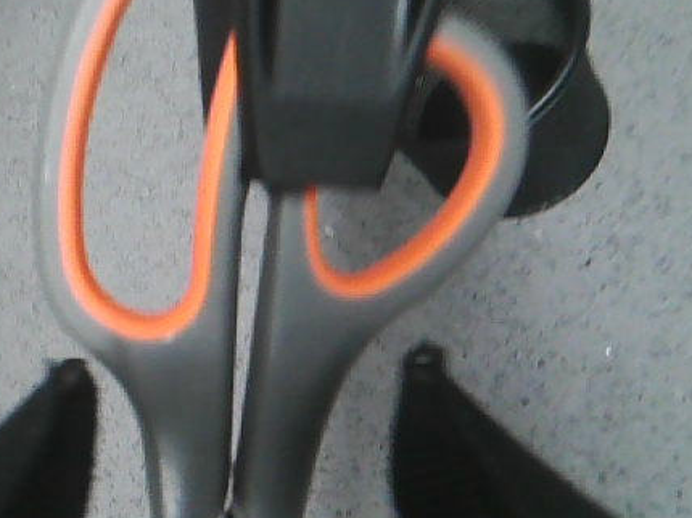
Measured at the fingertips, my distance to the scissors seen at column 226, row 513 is 0.5 inches.
